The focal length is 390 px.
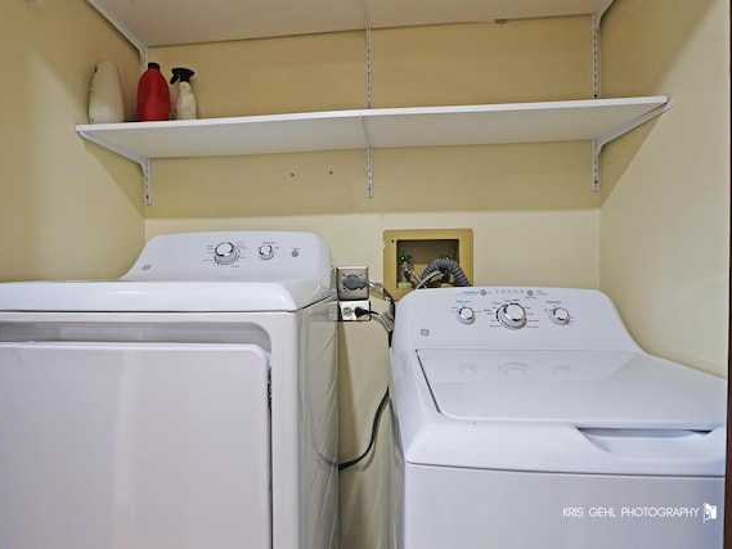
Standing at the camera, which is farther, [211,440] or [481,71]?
[481,71]

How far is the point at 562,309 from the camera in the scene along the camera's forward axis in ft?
3.79

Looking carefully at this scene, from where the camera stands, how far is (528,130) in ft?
4.20

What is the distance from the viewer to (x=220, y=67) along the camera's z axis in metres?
1.46

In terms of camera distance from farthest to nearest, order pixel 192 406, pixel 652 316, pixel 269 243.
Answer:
pixel 269 243, pixel 652 316, pixel 192 406

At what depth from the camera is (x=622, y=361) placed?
3.17ft

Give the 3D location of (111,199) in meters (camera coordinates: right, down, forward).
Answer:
(-0.86, -0.25, 1.30)

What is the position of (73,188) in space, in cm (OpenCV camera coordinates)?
(-86, -26, 114)

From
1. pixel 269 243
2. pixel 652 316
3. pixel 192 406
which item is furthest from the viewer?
pixel 269 243

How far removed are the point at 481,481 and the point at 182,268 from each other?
1.13 metres

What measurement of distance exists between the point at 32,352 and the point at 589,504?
92 centimetres

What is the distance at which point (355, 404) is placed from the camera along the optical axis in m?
1.45

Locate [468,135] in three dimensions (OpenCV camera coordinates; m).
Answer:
(0.34, -0.46, 1.32)

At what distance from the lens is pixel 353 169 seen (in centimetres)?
143

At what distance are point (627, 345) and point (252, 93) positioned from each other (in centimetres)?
148

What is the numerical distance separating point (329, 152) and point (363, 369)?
81 cm

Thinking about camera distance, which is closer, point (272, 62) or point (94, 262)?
point (94, 262)

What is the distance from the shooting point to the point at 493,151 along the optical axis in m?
1.41

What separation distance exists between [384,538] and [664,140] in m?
1.54

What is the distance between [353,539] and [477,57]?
179 cm

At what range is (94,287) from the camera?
698mm

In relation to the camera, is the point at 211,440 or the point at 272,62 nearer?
the point at 211,440

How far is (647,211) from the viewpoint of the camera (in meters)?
1.12
